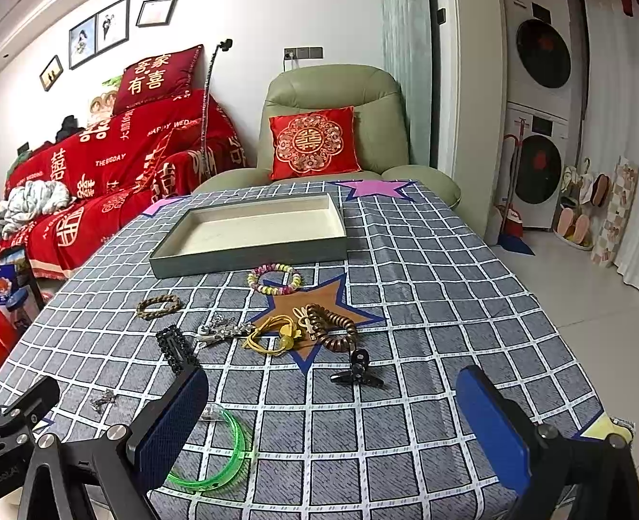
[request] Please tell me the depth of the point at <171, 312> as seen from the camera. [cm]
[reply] About 33 cm.
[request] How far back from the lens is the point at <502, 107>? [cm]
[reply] About 113 cm.
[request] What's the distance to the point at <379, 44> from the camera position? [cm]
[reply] About 163 cm.
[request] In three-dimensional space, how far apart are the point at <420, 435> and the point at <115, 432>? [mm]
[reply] About 204 mm.
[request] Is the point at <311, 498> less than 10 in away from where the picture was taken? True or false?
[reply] True.
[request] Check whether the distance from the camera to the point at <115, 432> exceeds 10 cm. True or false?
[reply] False.
